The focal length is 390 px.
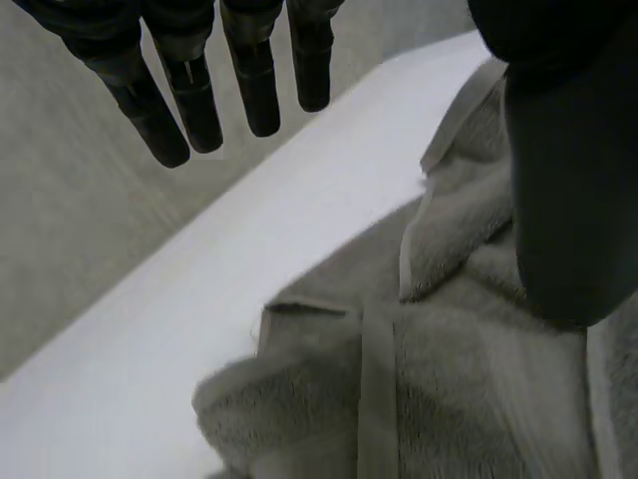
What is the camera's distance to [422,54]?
819 millimetres

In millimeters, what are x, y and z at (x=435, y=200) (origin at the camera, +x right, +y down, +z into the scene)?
(90, -34, 307)

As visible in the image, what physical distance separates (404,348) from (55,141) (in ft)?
1.934

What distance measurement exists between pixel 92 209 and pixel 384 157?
1.476 ft

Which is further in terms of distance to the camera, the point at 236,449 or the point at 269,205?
the point at 269,205

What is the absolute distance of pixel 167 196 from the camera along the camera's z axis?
67.2 centimetres

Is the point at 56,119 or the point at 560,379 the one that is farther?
the point at 56,119

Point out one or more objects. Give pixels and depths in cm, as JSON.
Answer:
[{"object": "towel", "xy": [449, 379], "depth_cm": 19.0}]

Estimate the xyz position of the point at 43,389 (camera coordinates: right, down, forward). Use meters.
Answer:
(-0.338, 0.179, 0.474)

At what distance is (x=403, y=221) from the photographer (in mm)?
322

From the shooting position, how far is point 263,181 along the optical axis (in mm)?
677

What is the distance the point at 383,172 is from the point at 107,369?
39.2 cm

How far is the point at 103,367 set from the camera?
1.452 feet

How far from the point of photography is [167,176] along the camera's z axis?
66.8 centimetres

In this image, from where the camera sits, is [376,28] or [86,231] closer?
[86,231]

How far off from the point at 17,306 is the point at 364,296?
54.7 cm

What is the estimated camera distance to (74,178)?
58.2 centimetres

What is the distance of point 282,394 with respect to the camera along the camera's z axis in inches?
8.51
